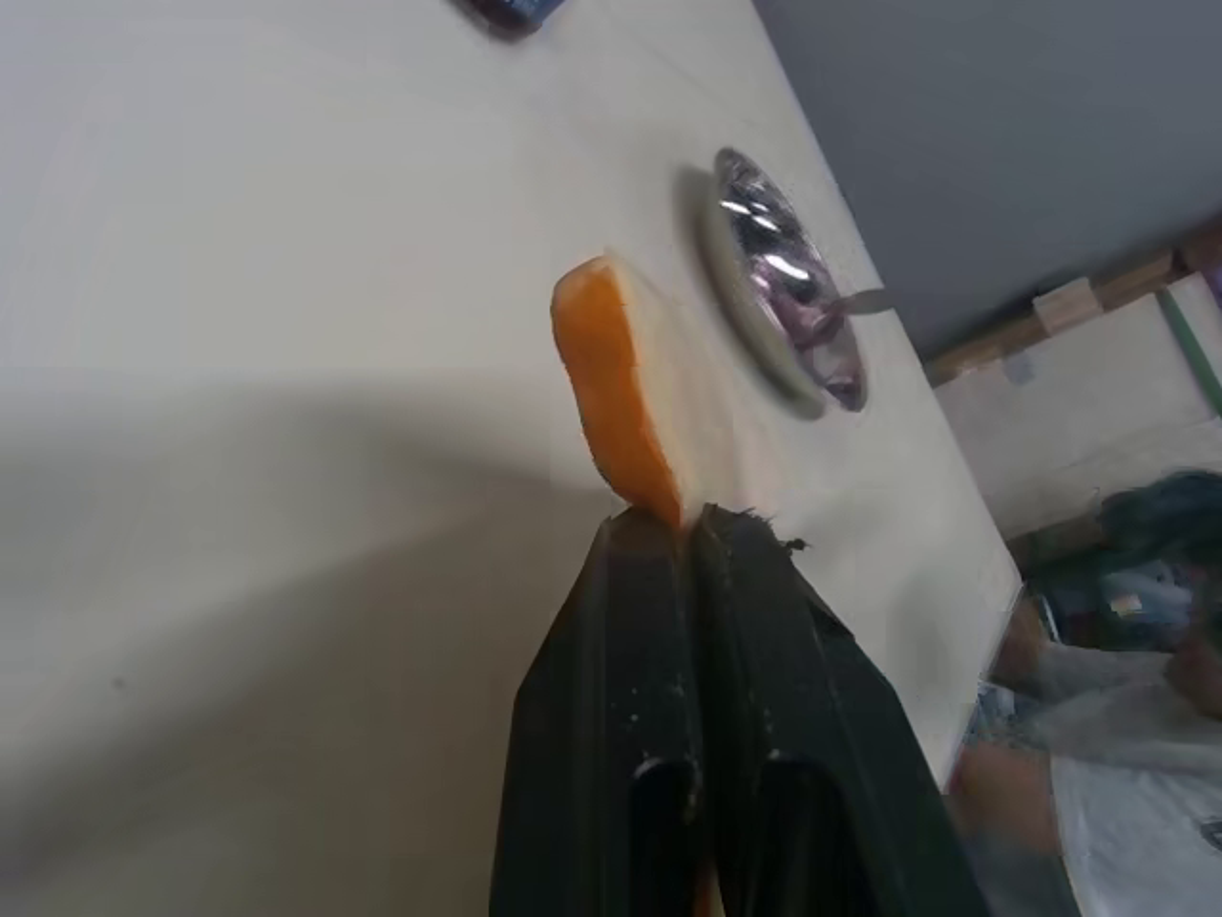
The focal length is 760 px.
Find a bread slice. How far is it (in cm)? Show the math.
Pixel: (659, 438)
Edge pixels: (602, 256), (687, 521)
Size in pixels = sqrt((687 - 602)**2 + (521 - 256)**2) = 278 px
Real size ~ 3.1 cm
Distance = focal length * real size / size in pixels = 760 * 3.1 / 278 = 8.5 cm
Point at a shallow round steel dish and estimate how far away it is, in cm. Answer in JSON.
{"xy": [770, 247], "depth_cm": 39.4}
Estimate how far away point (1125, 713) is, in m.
0.908
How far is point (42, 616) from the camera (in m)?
0.092
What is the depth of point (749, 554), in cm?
7.6
